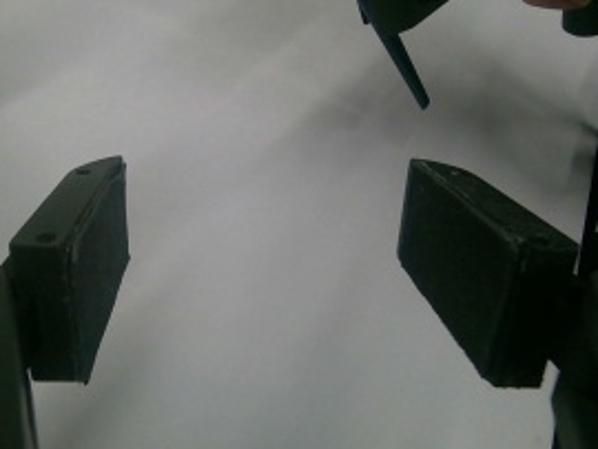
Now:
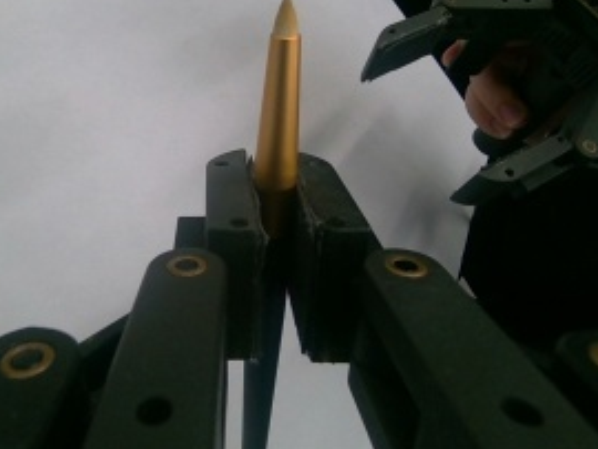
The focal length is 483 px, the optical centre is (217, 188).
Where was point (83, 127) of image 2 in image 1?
[172, 79]
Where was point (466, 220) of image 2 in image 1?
[592, 122]
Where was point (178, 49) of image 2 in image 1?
[245, 5]
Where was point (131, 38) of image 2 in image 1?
[202, 3]
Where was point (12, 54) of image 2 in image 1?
[106, 31]
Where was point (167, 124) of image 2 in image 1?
[245, 68]
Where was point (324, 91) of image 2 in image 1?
hidden
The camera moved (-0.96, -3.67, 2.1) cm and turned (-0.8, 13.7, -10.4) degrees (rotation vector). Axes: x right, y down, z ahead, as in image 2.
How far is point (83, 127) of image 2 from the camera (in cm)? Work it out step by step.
Same point in image 1: (172, 79)
Lens distortion: small
Without the rotation = (172, 79) rotated by (0.8, -13.7, 10.4) degrees = (74, 49)
Parallax in y = 49 - 127 = -78 px
Pixels from centre = 49 - 188 = -139 px
Depth = (focal length × move down - pixels from centre × move ahead) / parallax = (483 × (-3.67) - (-139) × 2.1) / (-78) = (-1772.61 - (-291.9)) / (-78) = -1480.71 / (-78) = 19.0 cm
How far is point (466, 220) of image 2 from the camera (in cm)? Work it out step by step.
Same point in image 1: (592, 122)
Lens distortion: small
Without the rotation = (592, 122) rotated by (0.8, -13.7, 10.4) degrees = (439, 175)
Parallax in y = 175 - 220 = -45 px
Pixels from centre = 175 - 188 = -13 px
Depth = (focal length × move down - pixels from centre × move ahead) / parallax = (483 × (-3.67) - (-13) × 2.1) / (-45) = (-1772.61 - (-27.3)) / (-45) = -1745.31 / (-45) = 38.8 cm
